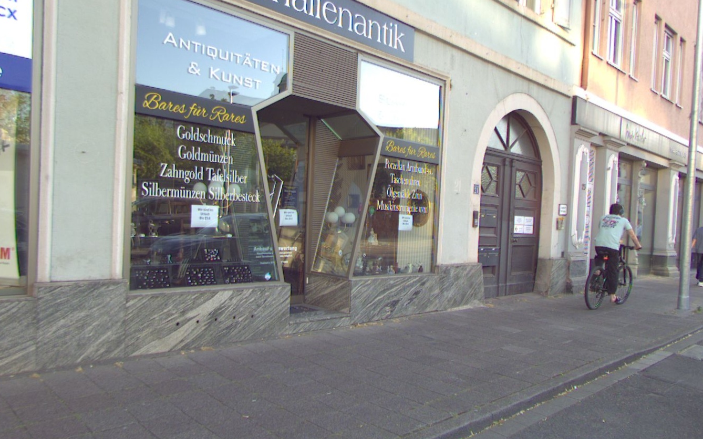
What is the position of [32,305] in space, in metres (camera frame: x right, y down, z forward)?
(-2.47, 0.64, 3.87)

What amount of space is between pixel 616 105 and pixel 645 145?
7.88ft

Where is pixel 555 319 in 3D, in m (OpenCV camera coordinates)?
(2.88, 1.37, 7.60)

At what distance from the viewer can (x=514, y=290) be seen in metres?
9.83

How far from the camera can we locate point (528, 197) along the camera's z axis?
10164mm

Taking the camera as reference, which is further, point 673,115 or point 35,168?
point 673,115

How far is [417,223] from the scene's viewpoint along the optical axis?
26.3ft

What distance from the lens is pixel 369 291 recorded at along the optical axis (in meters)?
6.58

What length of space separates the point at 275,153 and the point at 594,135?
6.93 metres

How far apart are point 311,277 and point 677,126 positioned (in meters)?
13.5

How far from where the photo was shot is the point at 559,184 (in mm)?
10508

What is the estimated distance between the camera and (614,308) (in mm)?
9010

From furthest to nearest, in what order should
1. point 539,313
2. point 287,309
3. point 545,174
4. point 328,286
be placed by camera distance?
1. point 545,174
2. point 539,313
3. point 328,286
4. point 287,309

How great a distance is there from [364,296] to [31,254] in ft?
12.4

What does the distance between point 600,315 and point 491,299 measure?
1604mm

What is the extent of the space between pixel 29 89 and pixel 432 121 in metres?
5.46

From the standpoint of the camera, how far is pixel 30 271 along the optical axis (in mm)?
3929

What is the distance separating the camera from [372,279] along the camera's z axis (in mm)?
6644

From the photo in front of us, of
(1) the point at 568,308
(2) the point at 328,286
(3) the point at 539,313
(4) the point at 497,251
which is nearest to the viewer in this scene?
(2) the point at 328,286

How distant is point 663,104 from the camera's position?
14.6 metres

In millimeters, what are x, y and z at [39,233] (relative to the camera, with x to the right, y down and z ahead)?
(-2455, 103, 3948)

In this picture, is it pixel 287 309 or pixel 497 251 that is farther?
pixel 497 251

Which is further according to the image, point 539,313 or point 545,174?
point 545,174
